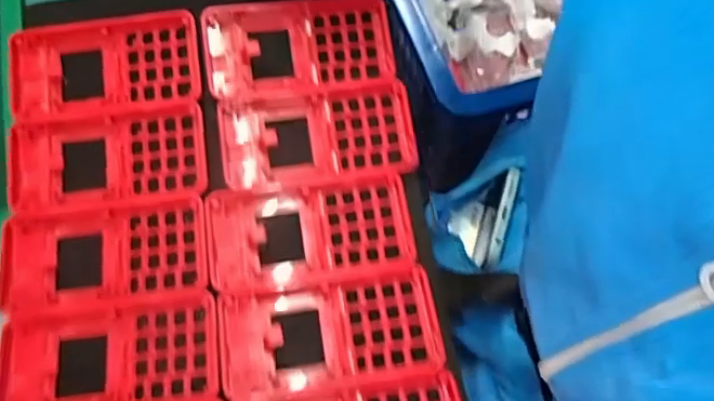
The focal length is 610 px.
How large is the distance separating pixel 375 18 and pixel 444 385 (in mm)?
239

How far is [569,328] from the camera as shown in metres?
0.25

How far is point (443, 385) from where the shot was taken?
34.4 centimetres

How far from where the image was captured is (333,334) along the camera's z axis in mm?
361

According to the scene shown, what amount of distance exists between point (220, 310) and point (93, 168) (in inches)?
9.09

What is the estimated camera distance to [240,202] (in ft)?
1.28

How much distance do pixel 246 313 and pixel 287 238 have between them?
0.177 feet

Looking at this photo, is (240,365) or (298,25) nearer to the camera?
(240,365)

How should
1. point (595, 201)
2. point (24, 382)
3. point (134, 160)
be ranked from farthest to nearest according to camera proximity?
point (134, 160), point (24, 382), point (595, 201)

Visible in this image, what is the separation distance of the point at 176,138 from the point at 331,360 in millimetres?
173

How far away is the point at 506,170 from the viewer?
1.434 ft

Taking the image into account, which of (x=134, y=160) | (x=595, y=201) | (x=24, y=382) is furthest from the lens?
(x=134, y=160)

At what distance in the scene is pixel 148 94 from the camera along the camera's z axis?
15.82 inches

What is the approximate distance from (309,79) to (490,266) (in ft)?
0.57

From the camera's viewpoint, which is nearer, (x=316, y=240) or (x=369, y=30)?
(x=316, y=240)

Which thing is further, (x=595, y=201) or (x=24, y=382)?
(x=24, y=382)

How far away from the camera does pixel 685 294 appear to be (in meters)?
0.19

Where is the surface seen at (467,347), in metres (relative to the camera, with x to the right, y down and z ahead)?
(0.076, 0.101, 0.429)

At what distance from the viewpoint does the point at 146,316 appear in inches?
14.19

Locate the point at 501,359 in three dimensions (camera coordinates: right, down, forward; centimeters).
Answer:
(9.0, 10.0, 39.3)

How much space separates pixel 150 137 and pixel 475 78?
14.72 inches

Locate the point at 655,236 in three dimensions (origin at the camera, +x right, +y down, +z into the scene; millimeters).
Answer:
(95, 11, 200)

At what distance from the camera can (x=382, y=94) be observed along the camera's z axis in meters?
0.41
